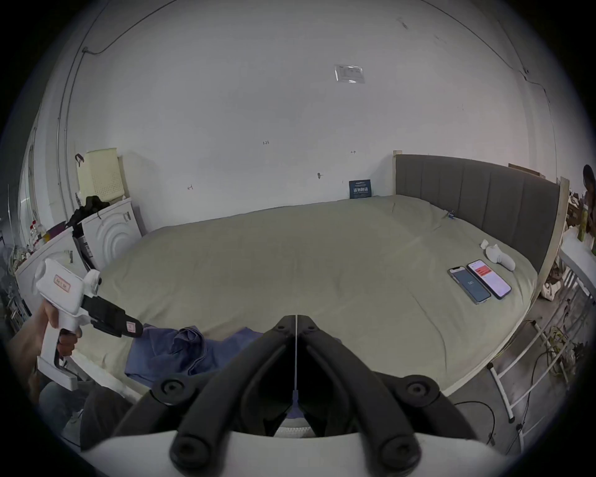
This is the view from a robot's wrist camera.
the spot at pixel (261,206) z distance from camera = 127.5 cm.
dist the spot at pixel (261,206) to the spot at pixel (349,359) = 128.2 cm.
the spot at pixel (351,304)/the spot at pixel (206,185) farther from lens = The spot at pixel (206,185).
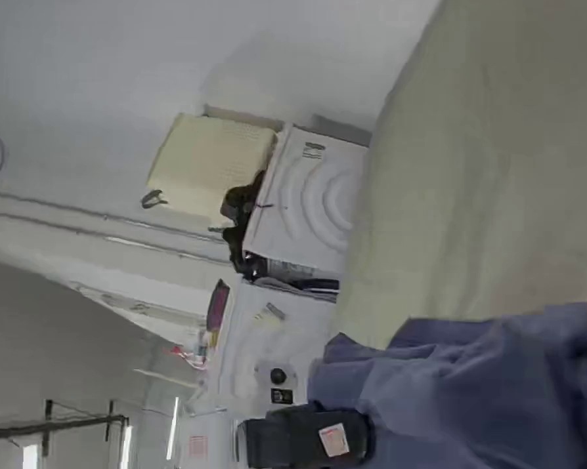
the spot at pixel (423,198) z distance from camera = 43.7 cm.
dist the spot at pixel (288,463) to the spot at pixel (410,216) = 34.9 cm.
the spot at pixel (288,463)/the spot at pixel (410,216) farther from lens = The spot at pixel (410,216).
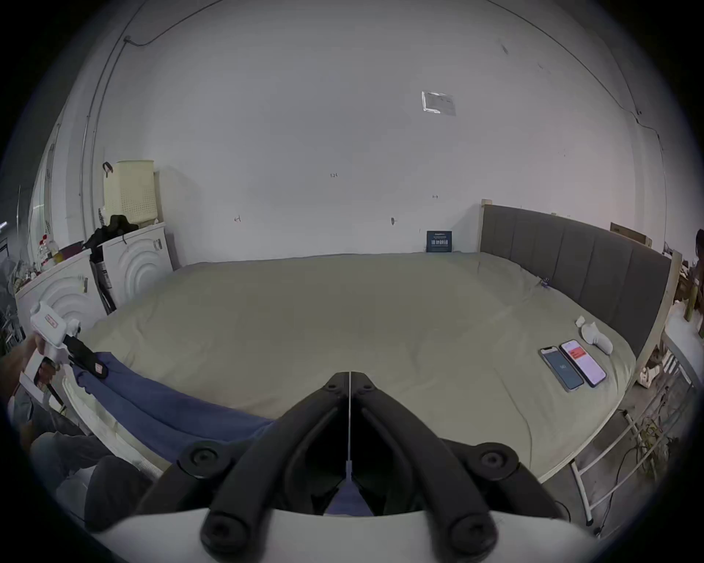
the spot at pixel (300,371) z distance from camera = 38.1 cm.
dist the spot at pixel (314,363) to the spot at pixel (300,371) = 3.5 cm.
the spot at pixel (314,363)/the spot at pixel (249,165) farther from lens = The spot at pixel (249,165).
